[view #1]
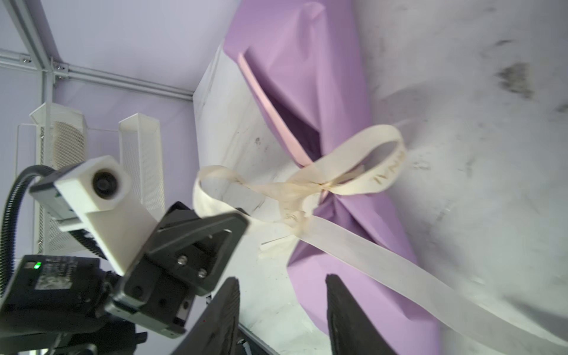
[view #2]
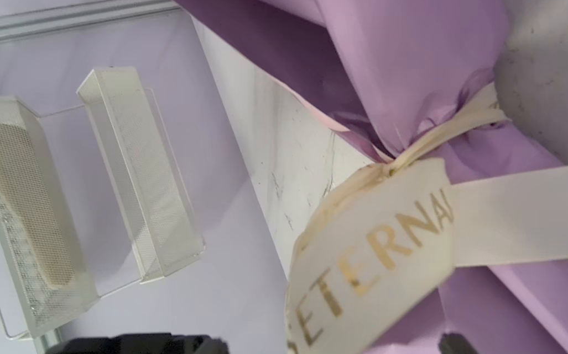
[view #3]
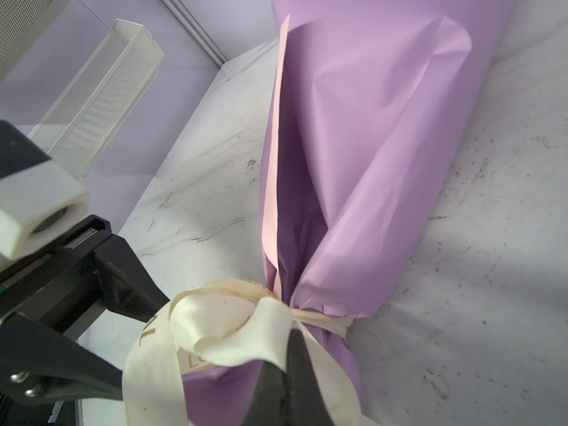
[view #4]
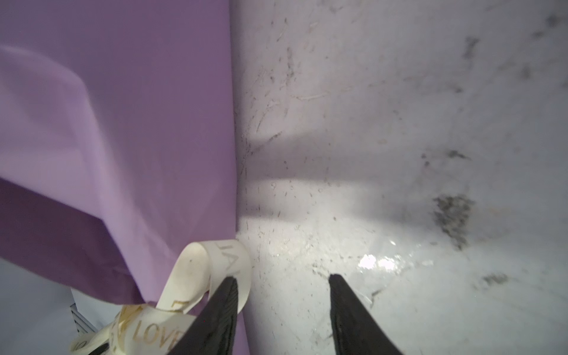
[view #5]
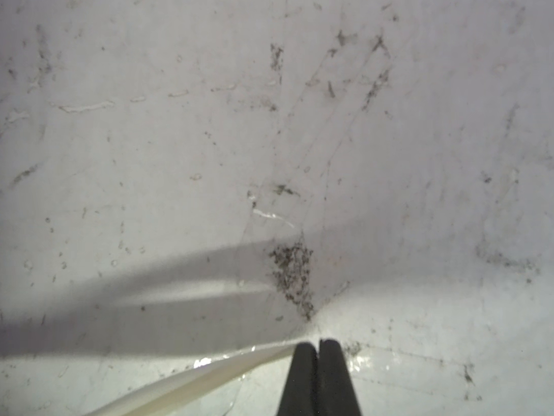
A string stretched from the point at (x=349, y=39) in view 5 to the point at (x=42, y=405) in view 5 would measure 17.7 cm.
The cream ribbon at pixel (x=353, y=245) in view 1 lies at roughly 17.2 cm from the camera.
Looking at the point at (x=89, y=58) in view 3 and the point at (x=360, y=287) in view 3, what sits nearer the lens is the point at (x=360, y=287) in view 3.
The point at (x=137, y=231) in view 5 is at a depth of 13.5 cm.
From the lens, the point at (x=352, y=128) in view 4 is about 11.3 cm away.
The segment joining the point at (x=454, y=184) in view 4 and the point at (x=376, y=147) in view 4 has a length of 3.9 cm.
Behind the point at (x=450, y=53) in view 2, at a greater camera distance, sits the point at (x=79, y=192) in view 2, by 60.1 cm.
